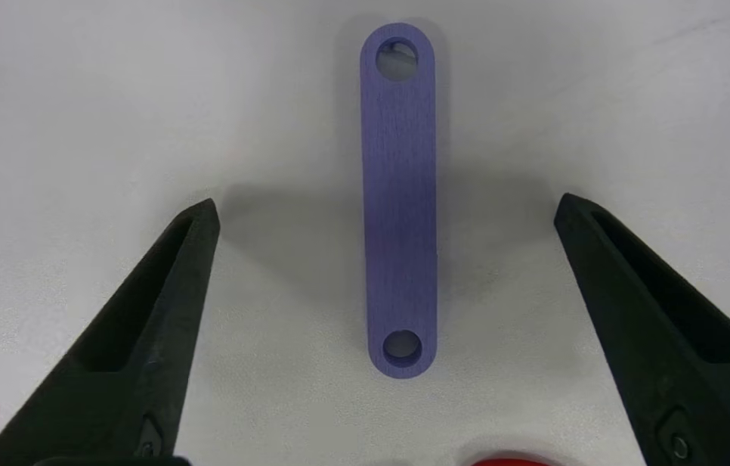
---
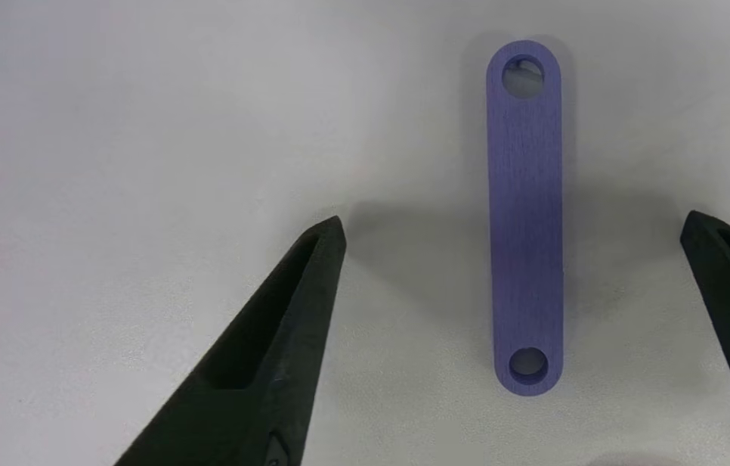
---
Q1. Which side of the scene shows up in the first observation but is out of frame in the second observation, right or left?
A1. right

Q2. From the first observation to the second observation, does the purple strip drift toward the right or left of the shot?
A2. right

